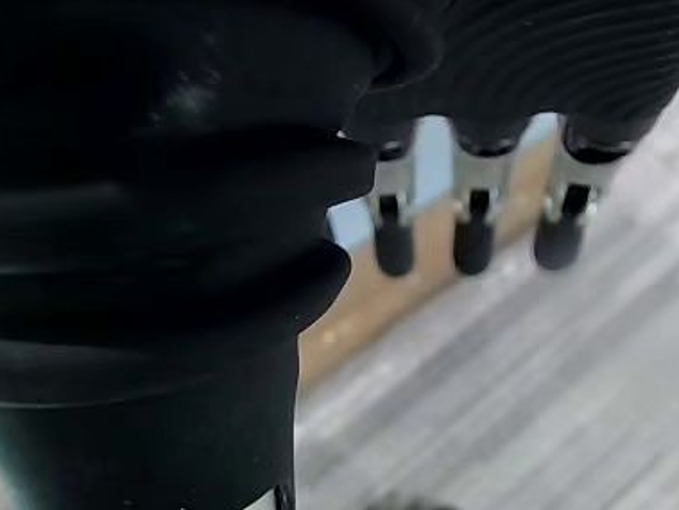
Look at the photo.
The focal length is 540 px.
Looking through the camera, the spot at pixel (402, 450) is about 583 mm away.
Looking through the camera, the spot at pixel (42, 460) is about 62 mm away.
Looking through the camera, the spot at pixel (326, 113) is about 64 mm away.
Looking through the camera, the spot at pixel (350, 337) is about 617 mm away.
Looking through the camera, the spot at pixel (516, 448) is about 564 mm away.
Looking through the camera, the spot at pixel (488, 317) is about 639 mm away.
